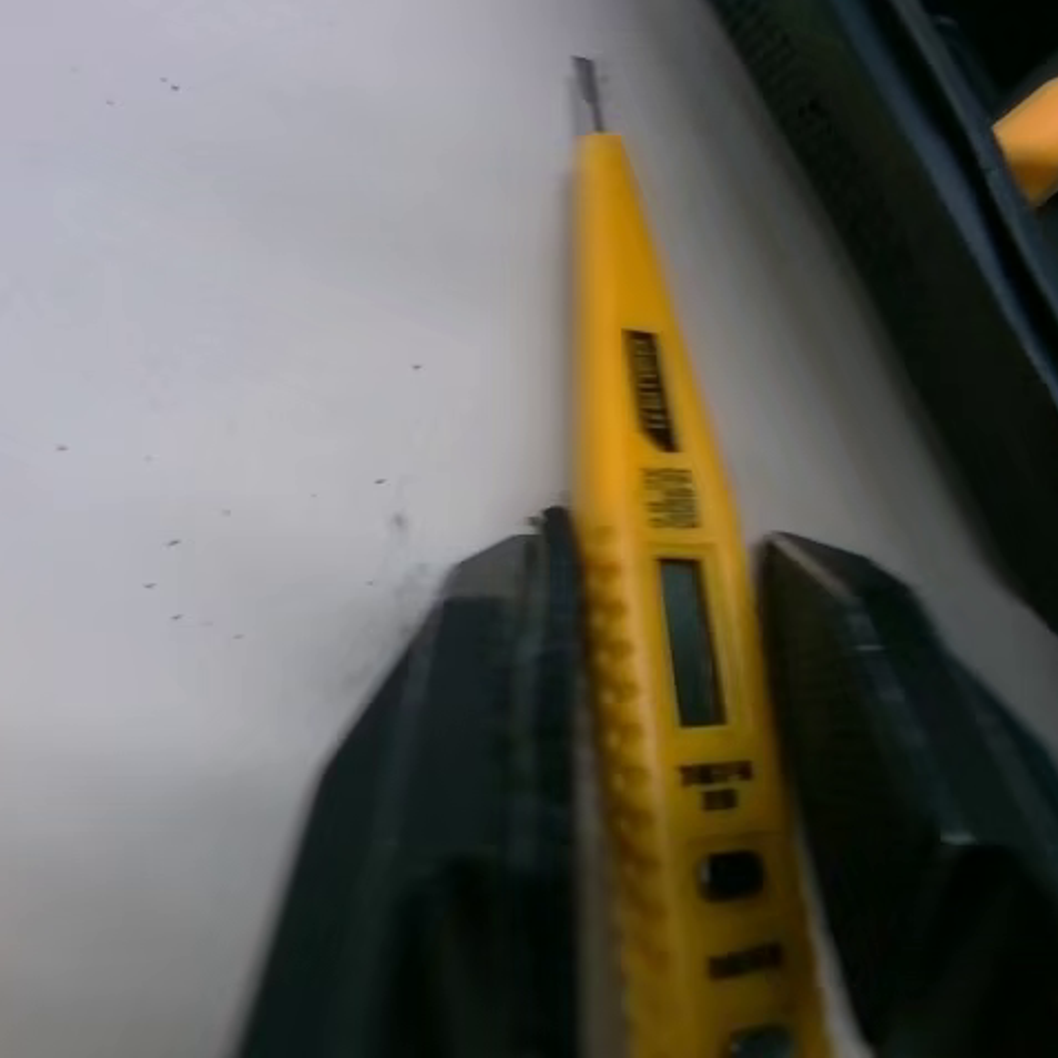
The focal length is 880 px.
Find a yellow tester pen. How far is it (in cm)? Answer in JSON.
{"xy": [717, 957], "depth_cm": 7.6}
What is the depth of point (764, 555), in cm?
9.3
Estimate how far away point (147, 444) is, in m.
0.10
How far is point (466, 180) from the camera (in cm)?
11.3
